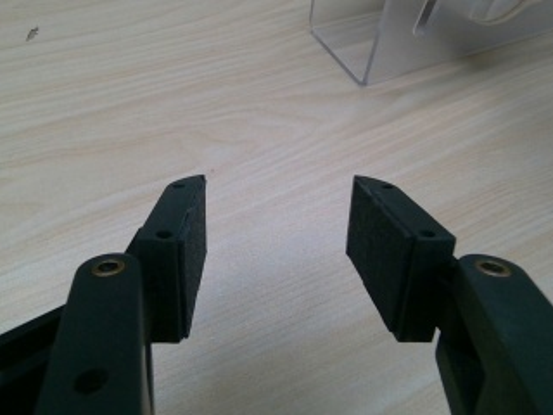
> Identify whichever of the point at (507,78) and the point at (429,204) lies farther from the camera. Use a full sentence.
Of the point at (507,78) and the point at (429,204), the one farther from the camera is the point at (507,78).
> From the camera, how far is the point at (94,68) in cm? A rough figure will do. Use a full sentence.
From the viewpoint of this photo, the point at (94,68) is 22 centimeters away.
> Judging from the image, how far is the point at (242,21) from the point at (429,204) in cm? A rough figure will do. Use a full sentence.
Taking depth into account, the point at (242,21) and the point at (429,204) are 18 centimeters apart.
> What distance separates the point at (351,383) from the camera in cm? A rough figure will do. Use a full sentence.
The distance between the lens and the point at (351,383) is 13 centimeters.
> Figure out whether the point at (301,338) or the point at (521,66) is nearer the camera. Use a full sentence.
In this photo, of the point at (521,66) and the point at (301,338), the one closer to the camera is the point at (301,338).
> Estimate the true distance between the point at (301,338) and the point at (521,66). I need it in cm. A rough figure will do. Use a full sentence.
The distance of the point at (301,338) from the point at (521,66) is about 23 centimeters.
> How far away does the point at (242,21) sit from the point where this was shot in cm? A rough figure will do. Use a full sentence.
In this image, the depth of the point at (242,21) is roughly 26 centimeters.
